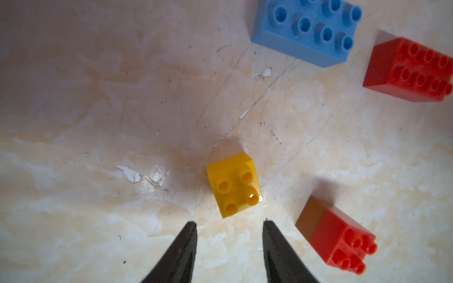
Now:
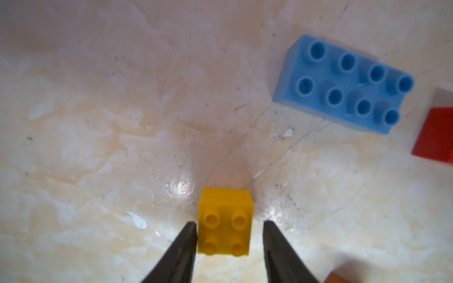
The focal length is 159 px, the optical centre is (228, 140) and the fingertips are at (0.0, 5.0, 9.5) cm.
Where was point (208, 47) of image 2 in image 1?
out of view
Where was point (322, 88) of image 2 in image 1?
[294, 19]
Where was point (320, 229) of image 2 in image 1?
[299, 159]
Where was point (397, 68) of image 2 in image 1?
[349, 2]
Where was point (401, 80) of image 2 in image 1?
[353, 10]
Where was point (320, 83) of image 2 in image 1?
[292, 15]
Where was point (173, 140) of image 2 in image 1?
[159, 85]
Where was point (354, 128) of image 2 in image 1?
[320, 62]
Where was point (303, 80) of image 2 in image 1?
[278, 8]
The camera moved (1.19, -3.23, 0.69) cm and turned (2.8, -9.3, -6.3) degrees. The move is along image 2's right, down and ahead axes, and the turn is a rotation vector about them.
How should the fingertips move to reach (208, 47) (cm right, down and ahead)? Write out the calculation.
Match in image 1: out of view, so can't triangulate
Depth ≈ 9.7 cm
Right of the camera ≈ -1.3 cm
Down from the camera ≈ -5.3 cm
Offset = (right, down, depth) − fingertips = (-1.3, -5.3, 9.7) − (0.0, 5.0, 9.5) = (-1.3, -10.3, 0.2) cm
Between the fingers? no
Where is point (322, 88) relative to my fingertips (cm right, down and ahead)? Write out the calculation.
Match in image 1: (294, 19)
Lens distortion: small, but non-square pixels can throw off triangulation
Depth ≈ 8.4 cm
Right of the camera ≈ 4.9 cm
Down from the camera ≈ -2.5 cm
Offset = (right, down, depth) − fingertips = (4.9, -2.5, 8.4) − (0.0, 5.0, 9.5) = (4.9, -7.5, -1.1) cm
Between the fingers? no
